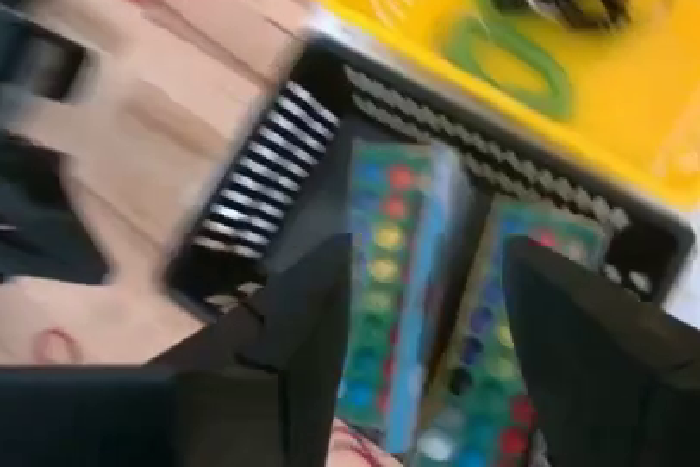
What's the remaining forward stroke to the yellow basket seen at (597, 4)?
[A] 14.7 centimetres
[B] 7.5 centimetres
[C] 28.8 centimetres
[A] 14.7 centimetres
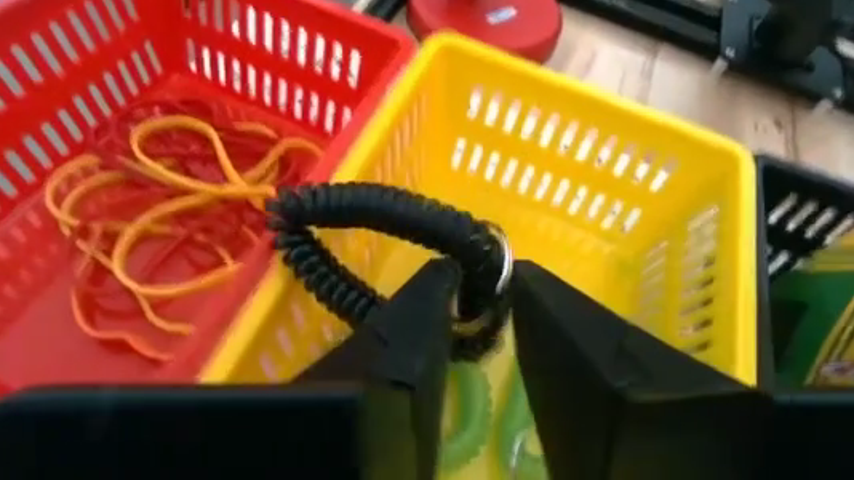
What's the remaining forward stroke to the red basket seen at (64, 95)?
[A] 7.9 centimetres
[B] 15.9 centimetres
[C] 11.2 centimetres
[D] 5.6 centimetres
[A] 7.9 centimetres
